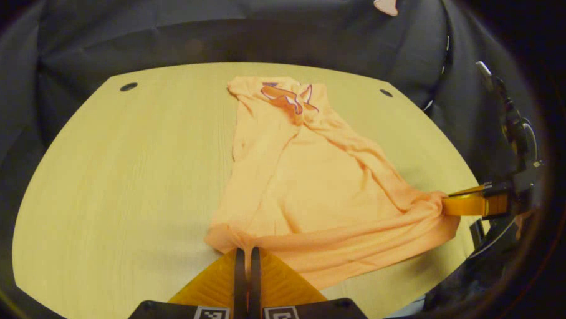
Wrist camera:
Find the distance between the orange shirt at pixel (309,189) and the camera. (in millimeters) Leave out the unit. 279
Of the two, the worktop at pixel (128,189) and the spot at pixel (197,118), which one is farther back? spot at pixel (197,118)
What depth does the camera see the spot at pixel (313,257) at (millimeters)? Leave out the unit. 194
What is the depth value of the spot at pixel (266,173) (millimeters)? Leave out the unit. 282
From the camera, how far is the spot at pixel (192,261) (millimeters)? Leave out the unit. 178
Need to know how much deeper the spot at pixel (201,30) is than the spot at pixel (366,159). (in millimeters) Leave out the unit. 158
How far is the spot at pixel (374,123) from where the picture was taken (millimeters)? Leave out the unit. 463
